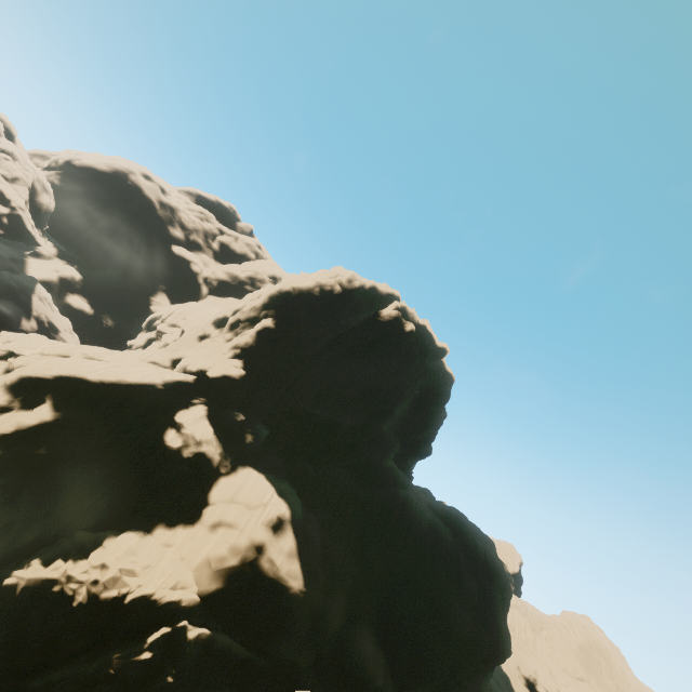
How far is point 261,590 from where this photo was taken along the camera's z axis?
2392cm

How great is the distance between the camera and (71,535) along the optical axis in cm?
2205

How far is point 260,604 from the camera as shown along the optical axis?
930 inches

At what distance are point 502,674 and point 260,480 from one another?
51183 millimetres

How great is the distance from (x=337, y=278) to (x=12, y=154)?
7432cm

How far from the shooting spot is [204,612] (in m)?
22.0

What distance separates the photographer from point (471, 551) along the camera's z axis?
4031 centimetres

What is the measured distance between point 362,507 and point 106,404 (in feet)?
84.8

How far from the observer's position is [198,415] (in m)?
28.4

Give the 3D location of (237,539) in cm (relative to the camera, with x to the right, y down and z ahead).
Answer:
(-749, 1331, 2386)

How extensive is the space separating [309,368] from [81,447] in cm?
2038

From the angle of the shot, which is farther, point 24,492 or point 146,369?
point 146,369

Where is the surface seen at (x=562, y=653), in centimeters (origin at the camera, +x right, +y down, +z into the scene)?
(4441, 6301, 7088)

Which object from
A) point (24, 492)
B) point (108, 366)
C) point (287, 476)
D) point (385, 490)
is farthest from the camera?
point (385, 490)

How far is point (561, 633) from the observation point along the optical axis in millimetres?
74688

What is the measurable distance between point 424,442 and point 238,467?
3011 cm

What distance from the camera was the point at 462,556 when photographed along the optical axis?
38.6 metres

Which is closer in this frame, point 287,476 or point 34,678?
point 34,678

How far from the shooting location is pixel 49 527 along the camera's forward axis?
2138 centimetres

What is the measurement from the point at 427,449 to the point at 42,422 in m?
44.9

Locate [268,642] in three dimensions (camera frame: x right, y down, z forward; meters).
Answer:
(-5.35, 20.53, 23.94)

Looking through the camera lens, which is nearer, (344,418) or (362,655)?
(362,655)

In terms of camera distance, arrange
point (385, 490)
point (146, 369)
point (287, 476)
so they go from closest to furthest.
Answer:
point (146, 369)
point (287, 476)
point (385, 490)
